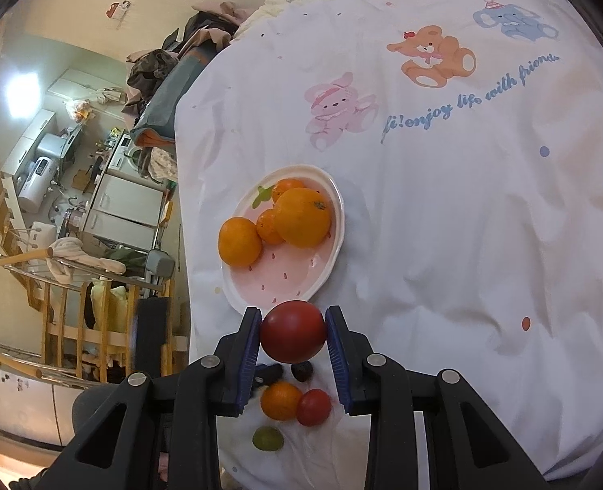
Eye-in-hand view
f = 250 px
- the spot at column 256, row 265 distance from lens (cm): 33.2
- the spot at column 159, row 193 distance from lens (cm): 244.4
- the spot at column 382, row 45 distance from lens (cm): 26.9
- the spot at column 356, row 239 distance from lens (cm): 24.0
- the spot at column 468, row 179 distance from lens (cm): 17.4
- the spot at column 466, row 255 distance from lens (cm): 16.4
- the spot at column 487, row 300 observed depth (cm): 14.2
- point-to-point distance the spot at column 468, row 179–the spot at column 382, row 45 (cm): 26.0
